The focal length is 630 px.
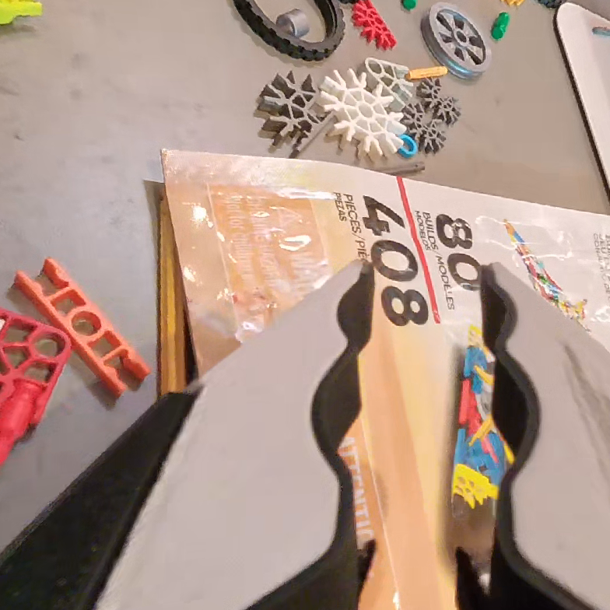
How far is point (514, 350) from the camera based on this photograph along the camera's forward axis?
0.327 ft

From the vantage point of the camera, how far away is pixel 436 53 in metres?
0.29

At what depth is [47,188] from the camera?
0.622 ft

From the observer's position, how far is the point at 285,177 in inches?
8.24

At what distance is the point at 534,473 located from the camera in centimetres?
7.6

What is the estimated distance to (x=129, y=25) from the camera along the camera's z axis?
22.2cm

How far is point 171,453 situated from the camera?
88mm

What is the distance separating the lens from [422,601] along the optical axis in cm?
17.2
